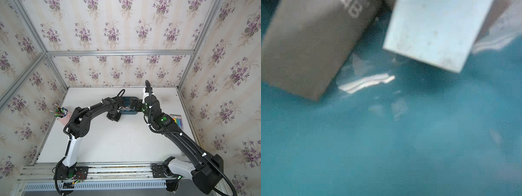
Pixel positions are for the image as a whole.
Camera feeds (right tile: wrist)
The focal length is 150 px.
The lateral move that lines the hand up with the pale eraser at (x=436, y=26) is 0.02 meters to the right.
